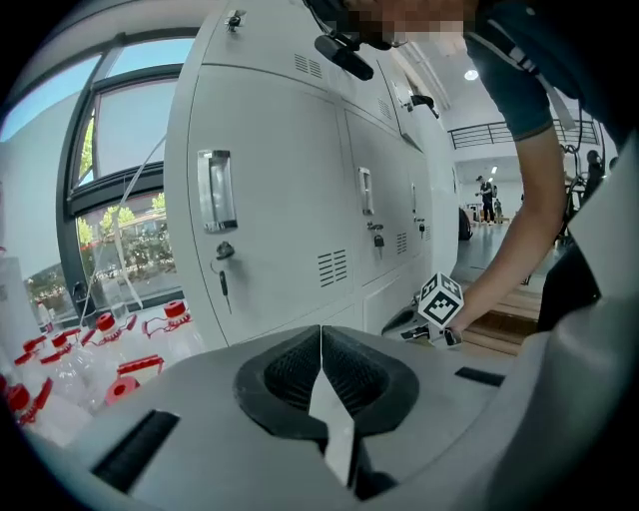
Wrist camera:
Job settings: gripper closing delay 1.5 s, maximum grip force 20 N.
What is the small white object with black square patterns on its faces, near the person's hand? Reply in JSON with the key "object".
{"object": "marker cube"}

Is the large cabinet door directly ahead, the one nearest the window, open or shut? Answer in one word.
Shut

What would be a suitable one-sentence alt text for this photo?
A wrist-camera view shows a gripper in front of pale metal cabinets while a person bends down beside them.

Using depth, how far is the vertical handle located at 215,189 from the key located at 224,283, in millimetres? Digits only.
118

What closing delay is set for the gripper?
1.5 s

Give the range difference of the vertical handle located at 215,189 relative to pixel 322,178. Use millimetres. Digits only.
-96

